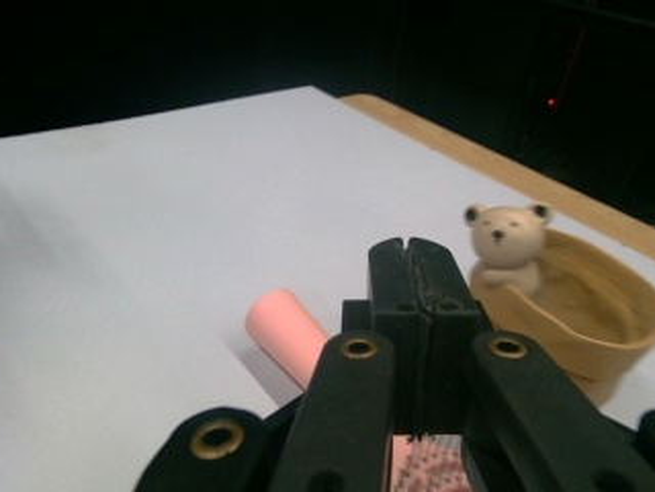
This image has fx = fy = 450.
Is the pink handle at (285, 333) less than 10 cm out from the lens?
nope
What's the camera's distance to the spot at (467, 376) in cm? Roughly is fine. Digits only.
7
Is the spot at (424, 275) more distant from the camera than 4 cm?
yep
Roughly how much farther back than the spot at (418, 294) is the spot at (623, 281) in cm? Roughly is fine. Digits only.
11
Report the point-to-point distance between the pink handle at (285, 333) and the spot at (424, 275). Give it in cm. Roughly is fine. Digits only.
14
Compare the spot at (220, 302) with the spot at (279, 343): which one is closer to the camera?
spot at (279, 343)
I'm wondering how far the spot at (467, 376) is from the spot at (418, 294). Give it in cm. Roughly is fine. Digits only.
2
Please report the distance between the lens and the spot at (430, 294). Give it in cm. Roughly is fine. Digits only.
8
